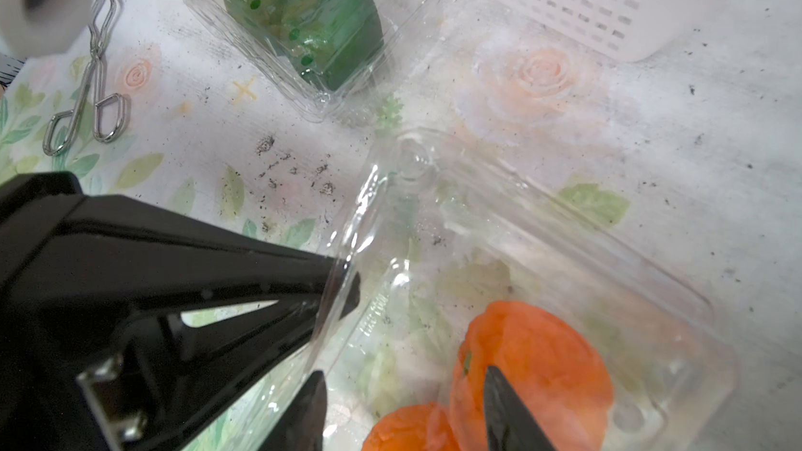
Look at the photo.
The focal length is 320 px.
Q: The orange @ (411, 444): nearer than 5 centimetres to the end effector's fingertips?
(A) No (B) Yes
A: A
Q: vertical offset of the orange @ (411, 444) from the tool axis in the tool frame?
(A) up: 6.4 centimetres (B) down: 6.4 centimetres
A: B
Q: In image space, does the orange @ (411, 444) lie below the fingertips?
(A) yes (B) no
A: A
